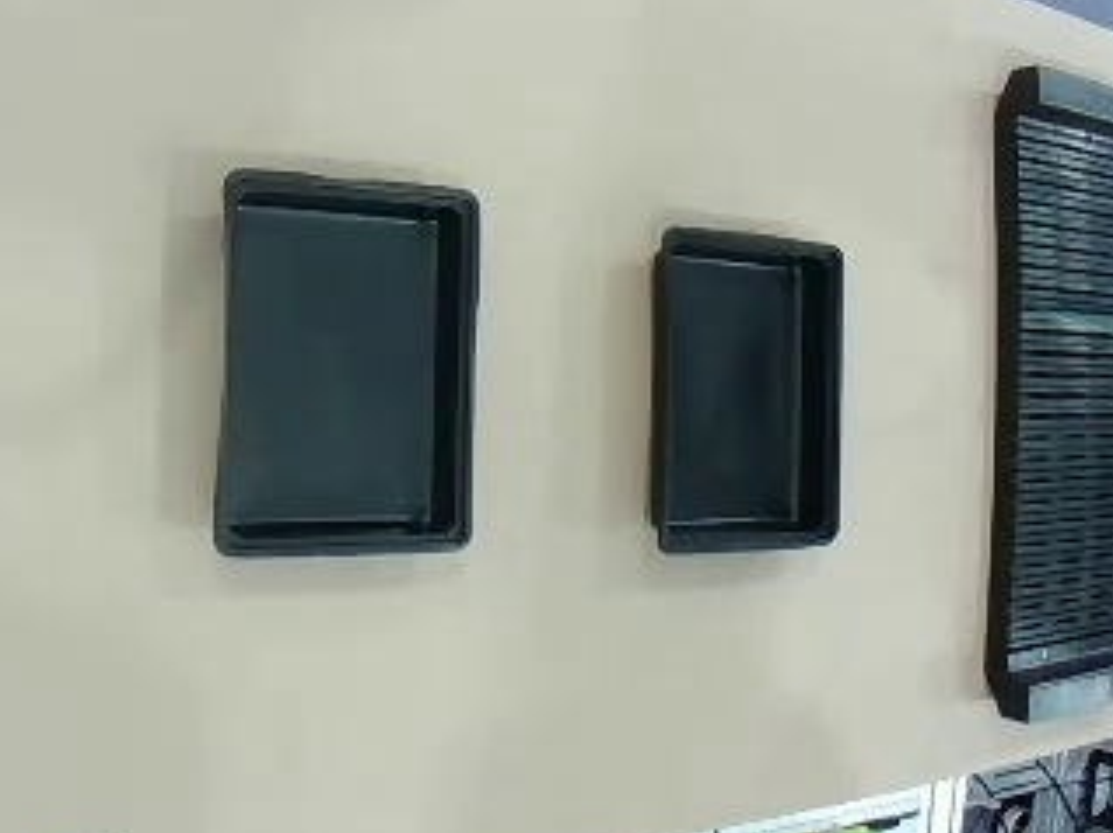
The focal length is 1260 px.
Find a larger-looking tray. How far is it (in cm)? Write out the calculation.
Location: (355, 358)
Edge pixels: (341, 554), (351, 180)
Size in the image = √((351 - 341)² + (554 - 180)²) = 374 px
Actual size ≈ 19.0 cm
Depth = focal length · actual size / size in the image = 1260 · 19.0 / 374 = 64.0 cm
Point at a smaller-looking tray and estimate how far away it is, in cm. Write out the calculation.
Location: (750, 383)
Edge pixels: (743, 552), (748, 233)
Size in the image = √((748 - 743)² + (552 - 233)²) = 319 px
Actual size ≈ 19.1 cm
Depth = focal length · actual size / size in the image = 1260 · 19.1 / 319 = 75.4 cm
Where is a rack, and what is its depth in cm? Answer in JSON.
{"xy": [1083, 383], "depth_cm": 88.7}
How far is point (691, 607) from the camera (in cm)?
76.7
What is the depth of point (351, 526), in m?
0.661
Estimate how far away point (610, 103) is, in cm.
71.4
